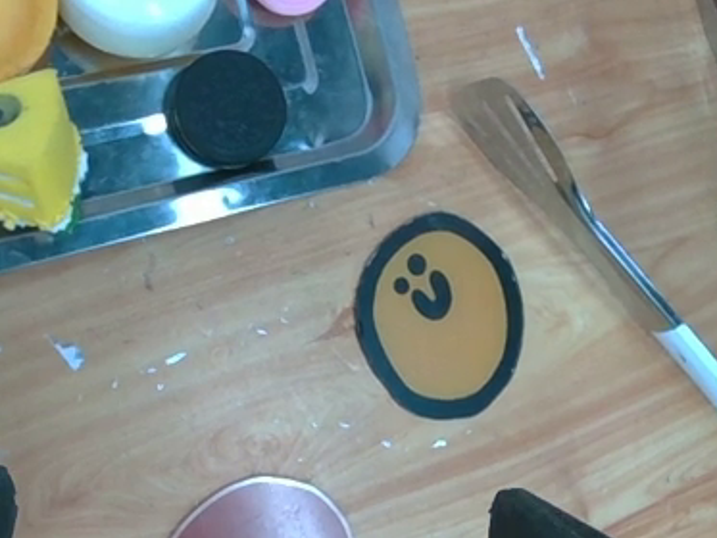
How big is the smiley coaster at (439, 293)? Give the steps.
Actual size ~ 9.1 cm
Edges: (438, 214), (438, 417)
Size in pixels = 417 - 214 = 203 px
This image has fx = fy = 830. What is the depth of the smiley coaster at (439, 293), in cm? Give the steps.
Distance from the camera = focal length * actual size / size in pixels = 830 * 9.1 / 203 = 37.2 cm
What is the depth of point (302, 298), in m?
0.355
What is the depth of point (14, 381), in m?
0.323
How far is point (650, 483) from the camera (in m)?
0.406
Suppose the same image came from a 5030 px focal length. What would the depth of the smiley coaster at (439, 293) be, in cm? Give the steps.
Distance from the camera = focal length * actual size / size in pixels = 5030 * 9.1 / 203 = 225.5 cm
